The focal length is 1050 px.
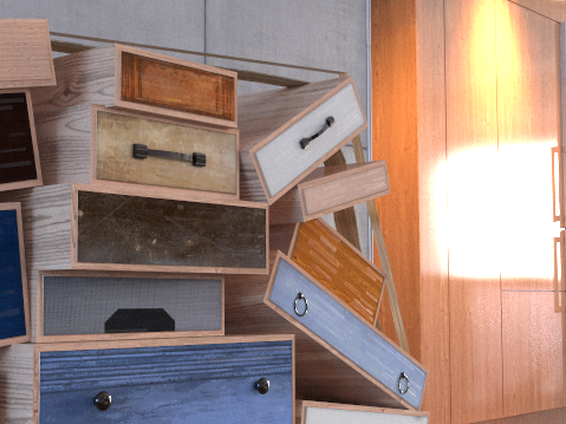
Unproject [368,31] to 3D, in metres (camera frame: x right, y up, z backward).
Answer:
(0.31, 0.67, -3.90)

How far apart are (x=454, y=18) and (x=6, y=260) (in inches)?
157

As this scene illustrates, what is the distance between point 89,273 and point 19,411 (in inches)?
11.3

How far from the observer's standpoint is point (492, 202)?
558 cm

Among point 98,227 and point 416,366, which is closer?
point 98,227

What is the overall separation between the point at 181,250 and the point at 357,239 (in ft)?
2.70

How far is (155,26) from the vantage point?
3059 millimetres

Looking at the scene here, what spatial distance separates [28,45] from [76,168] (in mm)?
233

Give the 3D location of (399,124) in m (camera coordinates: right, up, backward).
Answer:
(0.57, 0.43, -5.12)

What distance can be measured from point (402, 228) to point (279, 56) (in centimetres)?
178

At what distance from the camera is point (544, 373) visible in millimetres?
5934

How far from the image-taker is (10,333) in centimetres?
179

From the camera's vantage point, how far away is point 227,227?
6.86ft

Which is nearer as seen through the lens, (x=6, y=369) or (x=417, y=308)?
(x=6, y=369)

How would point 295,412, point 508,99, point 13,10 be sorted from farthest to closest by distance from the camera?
point 508,99, point 13,10, point 295,412

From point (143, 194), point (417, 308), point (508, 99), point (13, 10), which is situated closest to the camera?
point (143, 194)

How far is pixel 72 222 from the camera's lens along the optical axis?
1.79 meters

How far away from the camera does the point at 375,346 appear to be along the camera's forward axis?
8.36ft

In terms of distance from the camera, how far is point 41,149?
1.95 m

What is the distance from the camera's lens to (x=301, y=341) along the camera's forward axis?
2397 mm

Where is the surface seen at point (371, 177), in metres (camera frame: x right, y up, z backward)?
(0.21, 0.08, -2.49)

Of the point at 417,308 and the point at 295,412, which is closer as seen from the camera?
the point at 295,412

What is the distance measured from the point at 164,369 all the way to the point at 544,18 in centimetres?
477
